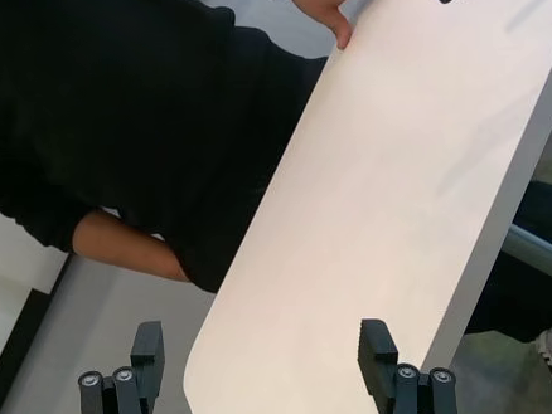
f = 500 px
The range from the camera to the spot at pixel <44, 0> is 0.58 m.
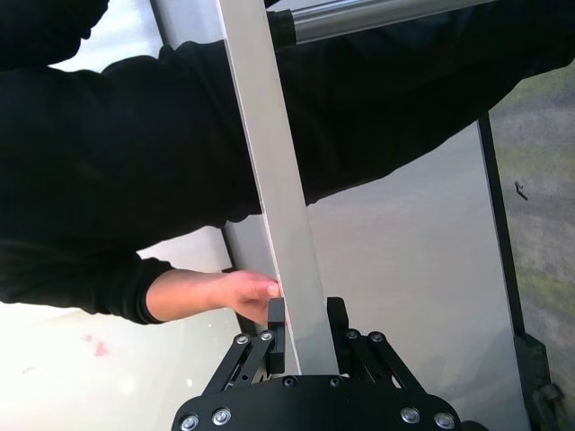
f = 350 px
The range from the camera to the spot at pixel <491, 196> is 1.44 m.
